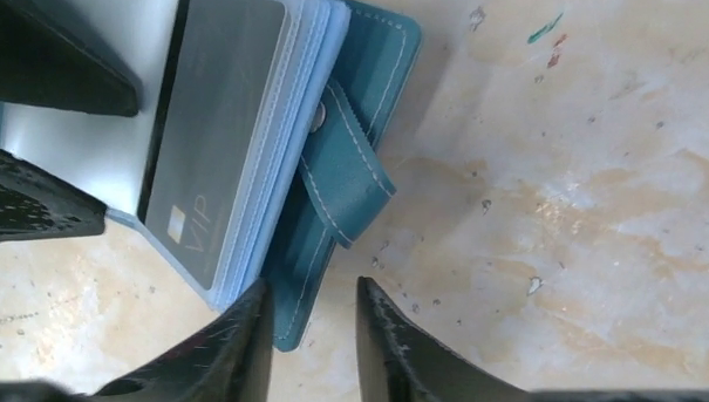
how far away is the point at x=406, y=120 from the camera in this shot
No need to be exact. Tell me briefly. Maybe 164 millimeters.
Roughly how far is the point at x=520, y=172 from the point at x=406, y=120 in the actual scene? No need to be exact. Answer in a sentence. They're about 39 millimeters apart.
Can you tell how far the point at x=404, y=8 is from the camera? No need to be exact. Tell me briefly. Estimated at 158 millimeters.
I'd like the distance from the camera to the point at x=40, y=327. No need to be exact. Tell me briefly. 217 millimeters or so.
